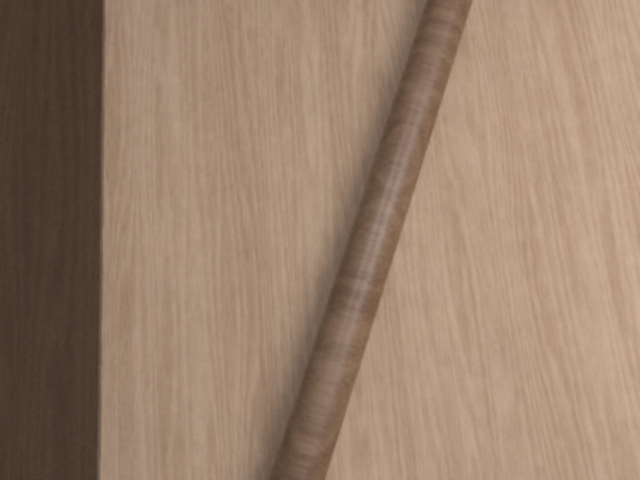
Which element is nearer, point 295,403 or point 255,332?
point 295,403

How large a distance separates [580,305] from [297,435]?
161 mm

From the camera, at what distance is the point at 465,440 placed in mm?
438

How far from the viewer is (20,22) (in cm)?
128.9

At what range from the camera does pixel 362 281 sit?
0.44 metres

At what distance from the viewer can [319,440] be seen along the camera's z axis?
0.41m

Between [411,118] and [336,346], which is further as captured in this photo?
[411,118]

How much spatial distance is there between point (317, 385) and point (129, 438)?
9.7cm

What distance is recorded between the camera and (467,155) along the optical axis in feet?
1.61

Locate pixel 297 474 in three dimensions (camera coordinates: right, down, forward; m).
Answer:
(-0.010, 0.106, 0.408)

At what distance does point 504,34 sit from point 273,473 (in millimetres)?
279

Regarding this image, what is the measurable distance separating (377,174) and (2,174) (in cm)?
87.0

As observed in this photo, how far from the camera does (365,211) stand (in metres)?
0.46

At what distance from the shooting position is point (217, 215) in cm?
48.0

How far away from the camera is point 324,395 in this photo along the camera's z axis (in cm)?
42.0

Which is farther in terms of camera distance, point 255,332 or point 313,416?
point 255,332

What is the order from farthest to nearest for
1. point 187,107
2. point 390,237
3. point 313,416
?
1. point 187,107
2. point 390,237
3. point 313,416

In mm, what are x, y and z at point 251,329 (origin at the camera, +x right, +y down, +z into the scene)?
(-35, 45, 458)

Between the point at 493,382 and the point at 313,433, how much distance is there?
9.7 centimetres

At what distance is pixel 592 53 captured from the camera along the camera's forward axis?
1.688 ft

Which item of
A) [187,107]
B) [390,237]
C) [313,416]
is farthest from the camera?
[187,107]

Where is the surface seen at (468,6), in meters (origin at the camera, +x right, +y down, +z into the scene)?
(0.083, -0.130, 0.504)
